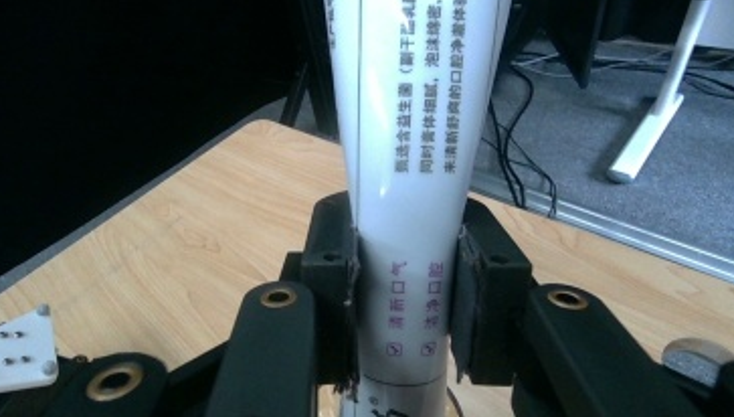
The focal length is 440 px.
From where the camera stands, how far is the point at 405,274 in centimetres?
8.6

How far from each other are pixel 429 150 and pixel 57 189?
106.7 cm

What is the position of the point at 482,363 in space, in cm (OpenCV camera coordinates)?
(2.1, 2.8, 8.1)

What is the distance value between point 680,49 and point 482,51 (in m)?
1.570

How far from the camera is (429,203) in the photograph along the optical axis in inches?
3.21

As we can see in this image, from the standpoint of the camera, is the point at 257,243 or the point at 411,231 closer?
the point at 411,231

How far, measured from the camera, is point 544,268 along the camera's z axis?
37.3 centimetres

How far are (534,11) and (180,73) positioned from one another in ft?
4.766

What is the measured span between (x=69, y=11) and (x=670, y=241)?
1.443m

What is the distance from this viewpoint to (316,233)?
86 millimetres

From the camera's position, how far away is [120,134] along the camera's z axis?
39.24 inches

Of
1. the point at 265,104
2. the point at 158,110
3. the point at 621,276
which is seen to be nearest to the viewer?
the point at 621,276

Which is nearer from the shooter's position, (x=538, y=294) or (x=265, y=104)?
(x=538, y=294)

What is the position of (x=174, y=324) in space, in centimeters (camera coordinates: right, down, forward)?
(-17.0, 10.3, 38.2)

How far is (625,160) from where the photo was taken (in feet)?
4.231

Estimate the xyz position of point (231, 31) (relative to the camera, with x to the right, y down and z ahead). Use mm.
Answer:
(-377, -492, 1207)

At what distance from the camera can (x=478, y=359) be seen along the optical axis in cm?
8.1

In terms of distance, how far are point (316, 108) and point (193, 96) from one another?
1.626ft

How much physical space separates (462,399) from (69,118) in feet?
3.149

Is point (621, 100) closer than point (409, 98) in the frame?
No

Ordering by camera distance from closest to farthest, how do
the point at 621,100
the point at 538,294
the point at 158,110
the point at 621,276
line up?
the point at 538,294, the point at 621,276, the point at 158,110, the point at 621,100

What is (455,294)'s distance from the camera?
9.0cm

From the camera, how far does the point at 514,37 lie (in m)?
1.848
